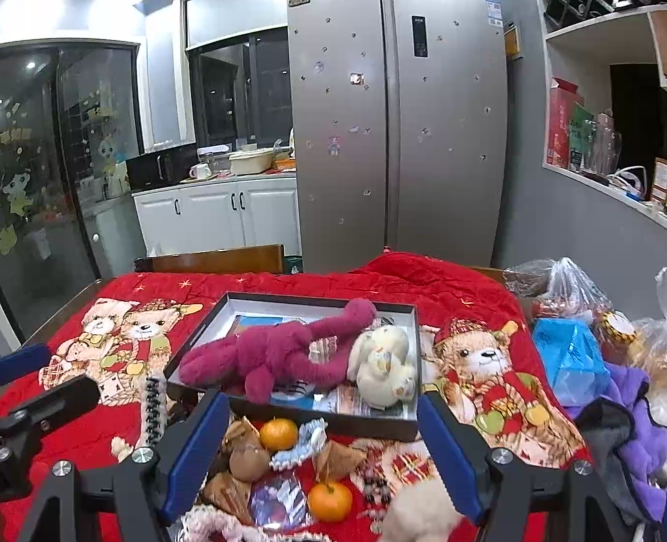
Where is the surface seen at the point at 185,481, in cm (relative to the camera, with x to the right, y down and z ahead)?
(-4.1, 5.7, 6.2)

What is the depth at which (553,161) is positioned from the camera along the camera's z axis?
80.6 centimetres

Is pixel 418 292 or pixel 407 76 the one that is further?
pixel 407 76

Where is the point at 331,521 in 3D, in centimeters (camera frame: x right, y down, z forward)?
(0.1, 21.4, 20.0)

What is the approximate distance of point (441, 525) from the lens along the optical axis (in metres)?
0.154

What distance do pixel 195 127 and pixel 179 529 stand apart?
250.7 centimetres

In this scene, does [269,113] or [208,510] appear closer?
[208,510]

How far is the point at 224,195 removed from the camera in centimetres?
178.8

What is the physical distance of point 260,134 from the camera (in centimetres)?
205.0

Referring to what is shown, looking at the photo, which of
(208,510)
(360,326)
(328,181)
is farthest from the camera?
(328,181)

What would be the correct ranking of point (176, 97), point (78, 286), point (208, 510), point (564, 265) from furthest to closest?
1. point (176, 97)
2. point (78, 286)
3. point (564, 265)
4. point (208, 510)

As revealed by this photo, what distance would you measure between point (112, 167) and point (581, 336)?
254.3 cm

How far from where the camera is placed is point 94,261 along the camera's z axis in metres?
1.642

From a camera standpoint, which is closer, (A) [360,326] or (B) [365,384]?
(B) [365,384]

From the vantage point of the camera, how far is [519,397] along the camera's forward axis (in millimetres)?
298

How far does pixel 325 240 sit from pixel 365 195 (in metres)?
0.281

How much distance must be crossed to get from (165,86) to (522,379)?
8.733 ft

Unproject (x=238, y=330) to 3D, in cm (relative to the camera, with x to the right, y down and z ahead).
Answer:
(-14.8, 9.0, 45.7)

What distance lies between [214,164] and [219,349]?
1955 millimetres

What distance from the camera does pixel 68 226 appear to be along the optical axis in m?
1.429

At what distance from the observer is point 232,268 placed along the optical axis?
2.468 feet

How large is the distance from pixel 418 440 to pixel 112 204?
2451mm

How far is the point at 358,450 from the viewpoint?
0.888ft
